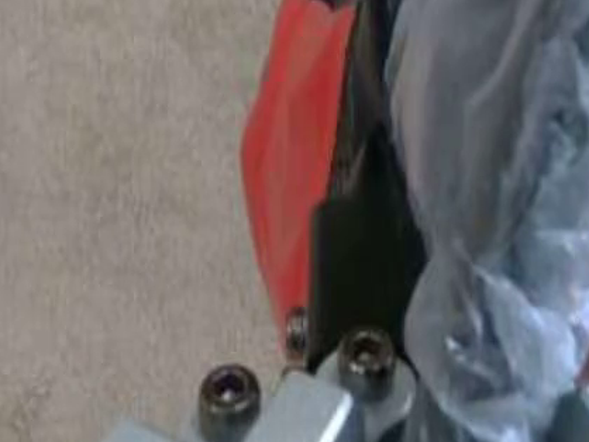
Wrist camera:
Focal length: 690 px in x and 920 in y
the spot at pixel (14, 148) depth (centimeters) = 41.5
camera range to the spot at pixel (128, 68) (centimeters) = 44.3
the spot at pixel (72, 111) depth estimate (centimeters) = 42.8
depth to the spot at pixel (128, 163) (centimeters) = 43.5
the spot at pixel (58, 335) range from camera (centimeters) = 40.8
